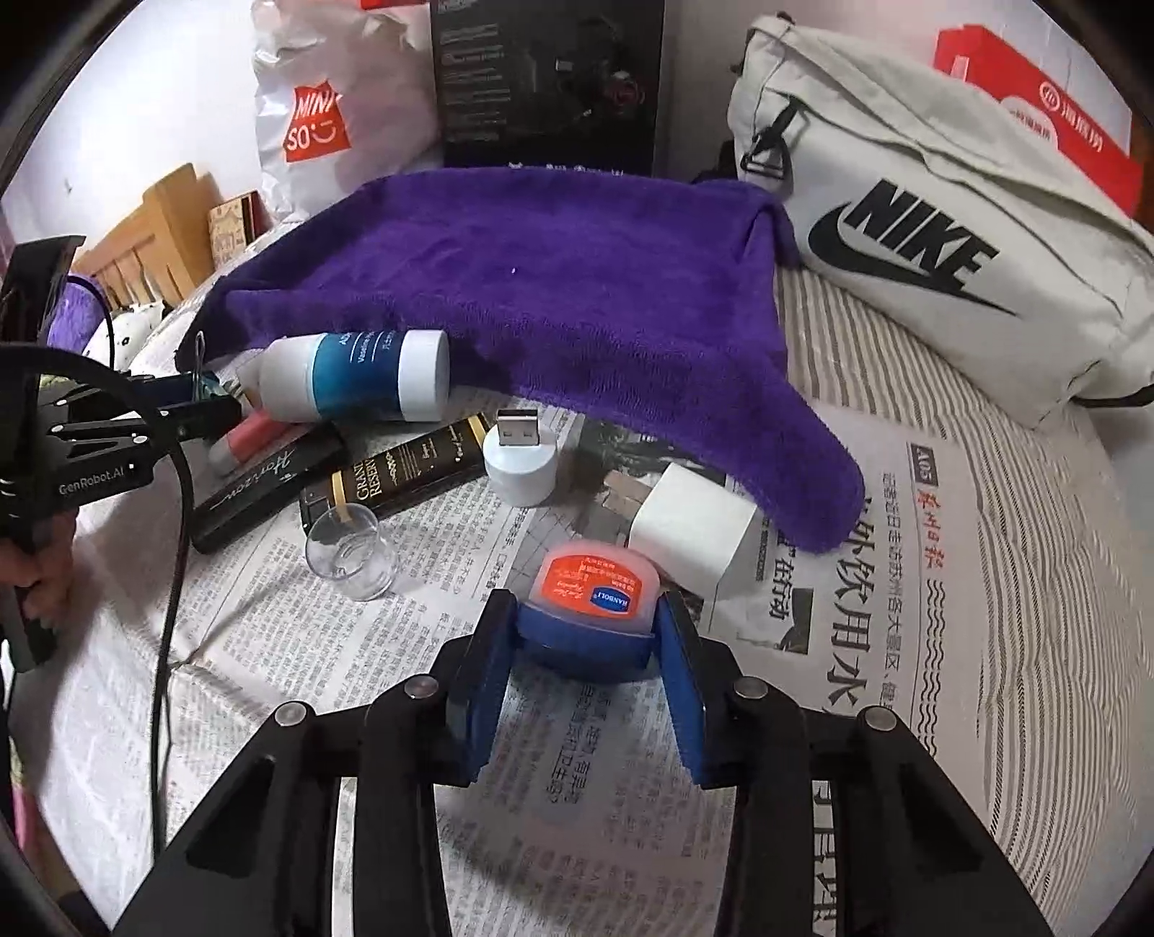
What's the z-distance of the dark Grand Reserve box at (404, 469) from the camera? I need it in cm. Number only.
14.4
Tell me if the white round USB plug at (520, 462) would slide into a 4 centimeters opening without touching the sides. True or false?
true
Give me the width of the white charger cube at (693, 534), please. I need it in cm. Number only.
2.8
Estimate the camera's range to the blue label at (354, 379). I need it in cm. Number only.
14.0
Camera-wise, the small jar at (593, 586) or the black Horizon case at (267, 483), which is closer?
small jar
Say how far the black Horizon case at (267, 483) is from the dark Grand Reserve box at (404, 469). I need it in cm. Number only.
6.1
